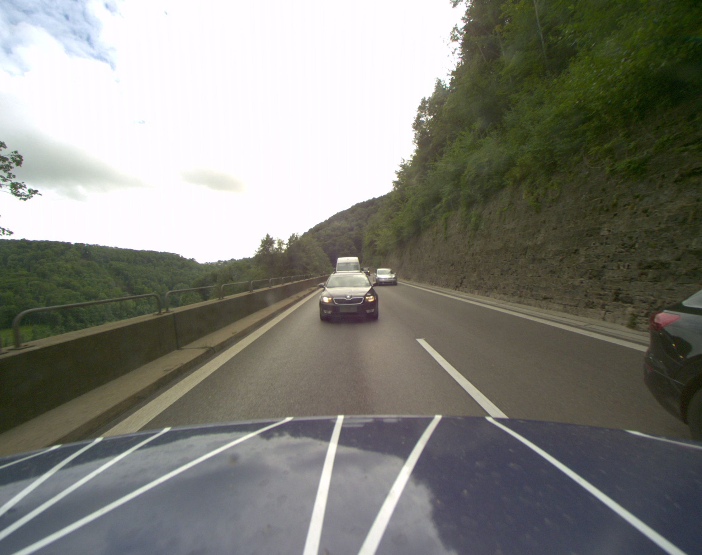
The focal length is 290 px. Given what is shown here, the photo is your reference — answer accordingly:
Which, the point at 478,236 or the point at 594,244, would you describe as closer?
the point at 594,244

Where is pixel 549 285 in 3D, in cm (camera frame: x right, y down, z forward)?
(608, 22, 909)

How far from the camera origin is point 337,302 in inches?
374

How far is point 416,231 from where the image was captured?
29.8m

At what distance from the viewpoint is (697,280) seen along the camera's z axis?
94.0 inches

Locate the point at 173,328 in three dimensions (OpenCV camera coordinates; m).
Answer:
(-3.39, 0.97, 5.39)

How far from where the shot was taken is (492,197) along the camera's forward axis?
47.2ft

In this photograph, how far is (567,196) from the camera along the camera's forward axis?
9.07 meters

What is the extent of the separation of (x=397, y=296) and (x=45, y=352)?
14.0 m

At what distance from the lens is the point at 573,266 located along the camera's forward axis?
325 inches

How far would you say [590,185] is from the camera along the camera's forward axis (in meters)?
8.23

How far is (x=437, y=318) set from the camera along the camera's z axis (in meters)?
9.07

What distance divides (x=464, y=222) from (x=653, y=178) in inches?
422

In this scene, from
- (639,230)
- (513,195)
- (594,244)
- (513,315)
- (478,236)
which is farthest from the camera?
(478,236)

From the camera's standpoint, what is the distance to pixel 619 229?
707 centimetres

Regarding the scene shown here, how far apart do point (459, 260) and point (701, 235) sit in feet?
37.6

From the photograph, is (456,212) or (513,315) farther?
(456,212)

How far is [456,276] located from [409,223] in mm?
12421

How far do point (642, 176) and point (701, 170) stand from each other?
112 cm

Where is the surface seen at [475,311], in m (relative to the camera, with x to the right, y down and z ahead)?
(4.24, 1.17, 10.10)

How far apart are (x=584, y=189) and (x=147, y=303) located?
11.3 metres

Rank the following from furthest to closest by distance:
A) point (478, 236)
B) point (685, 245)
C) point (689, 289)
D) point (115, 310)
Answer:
point (478, 236) → point (685, 245) → point (115, 310) → point (689, 289)

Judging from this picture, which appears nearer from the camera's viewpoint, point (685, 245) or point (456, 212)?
point (685, 245)
